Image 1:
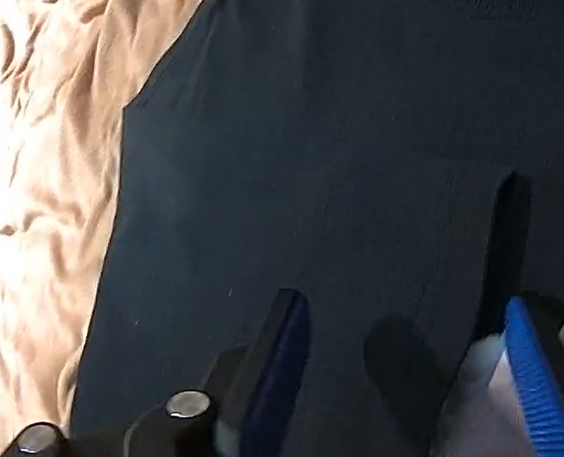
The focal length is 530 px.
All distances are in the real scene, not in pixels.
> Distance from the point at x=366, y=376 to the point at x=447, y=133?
Roughly 6.8 cm.
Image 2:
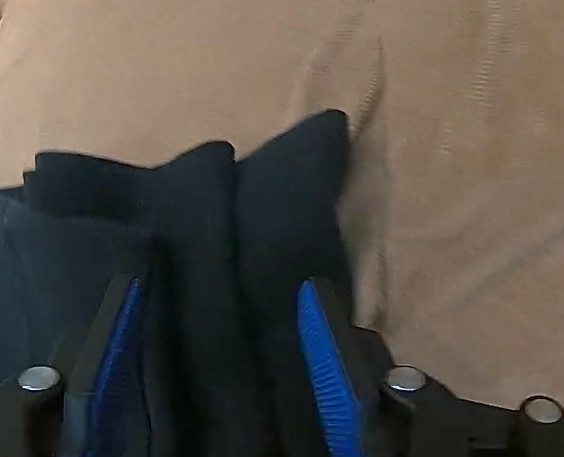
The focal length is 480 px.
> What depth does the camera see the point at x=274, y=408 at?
It's 15.1 cm away.
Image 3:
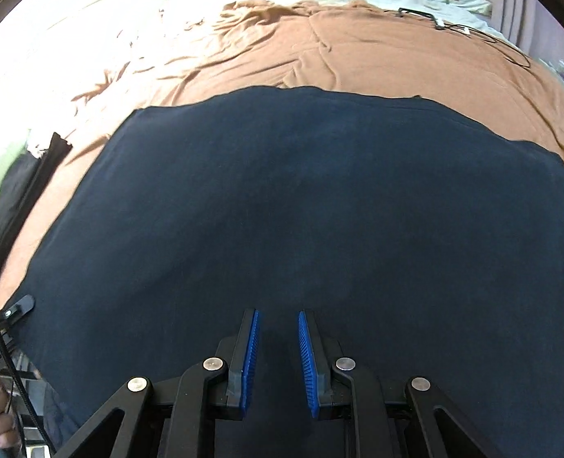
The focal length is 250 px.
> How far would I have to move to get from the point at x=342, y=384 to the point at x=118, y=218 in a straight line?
Roughly 20.3 cm.
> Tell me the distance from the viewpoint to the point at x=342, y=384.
Estimated at 7.2 cm.
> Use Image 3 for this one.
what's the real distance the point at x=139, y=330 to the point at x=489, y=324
About 21.3 cm apart.
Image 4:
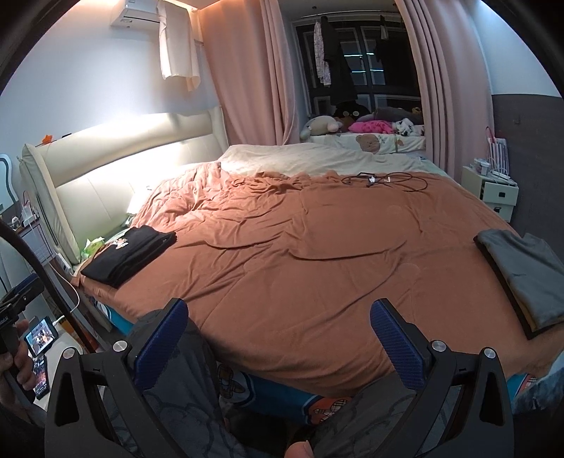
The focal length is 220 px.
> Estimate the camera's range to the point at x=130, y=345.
Maybe 6.4 cm.
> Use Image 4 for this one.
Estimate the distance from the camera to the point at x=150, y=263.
56.7 cm, roughly.
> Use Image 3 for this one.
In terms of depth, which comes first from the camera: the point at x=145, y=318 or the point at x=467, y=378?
The point at x=467, y=378, I think.
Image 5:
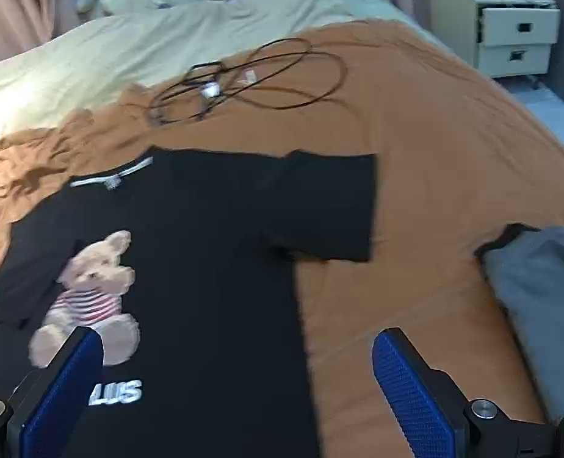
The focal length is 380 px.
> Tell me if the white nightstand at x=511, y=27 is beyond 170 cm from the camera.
No
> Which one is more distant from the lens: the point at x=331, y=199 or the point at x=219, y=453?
Looks like the point at x=331, y=199.
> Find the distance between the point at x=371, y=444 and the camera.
Approximately 32.9 cm.
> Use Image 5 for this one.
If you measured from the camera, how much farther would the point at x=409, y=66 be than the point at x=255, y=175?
My estimate is 9.4 cm.
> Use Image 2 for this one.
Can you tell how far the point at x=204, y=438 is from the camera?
Estimated at 14.9 cm.
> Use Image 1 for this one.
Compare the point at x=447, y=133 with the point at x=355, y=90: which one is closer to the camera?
The nearer one is the point at x=447, y=133.
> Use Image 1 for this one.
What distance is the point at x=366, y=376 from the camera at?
I'd say 13.6 cm.
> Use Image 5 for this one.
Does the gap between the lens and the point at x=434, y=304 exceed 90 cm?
No
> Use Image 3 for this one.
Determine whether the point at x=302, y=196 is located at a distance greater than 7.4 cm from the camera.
Yes
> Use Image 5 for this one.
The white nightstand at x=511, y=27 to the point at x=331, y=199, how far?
Around 117.2 cm, point to point.
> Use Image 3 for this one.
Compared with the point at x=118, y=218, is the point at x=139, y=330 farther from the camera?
No
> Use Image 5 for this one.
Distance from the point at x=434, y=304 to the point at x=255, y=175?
Best guess: 33.8 cm.
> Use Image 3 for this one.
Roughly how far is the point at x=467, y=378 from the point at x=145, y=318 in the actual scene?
Approximately 19.3 cm.
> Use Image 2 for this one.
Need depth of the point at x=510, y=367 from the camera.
I'd say 12.7 cm.
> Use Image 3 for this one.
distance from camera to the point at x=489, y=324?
The point at x=489, y=324 sits about 10.4 cm away.
